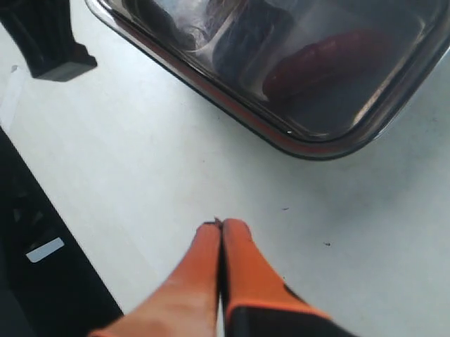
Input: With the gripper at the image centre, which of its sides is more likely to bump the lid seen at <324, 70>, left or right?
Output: right
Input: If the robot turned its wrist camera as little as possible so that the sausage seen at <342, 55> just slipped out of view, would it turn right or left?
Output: left
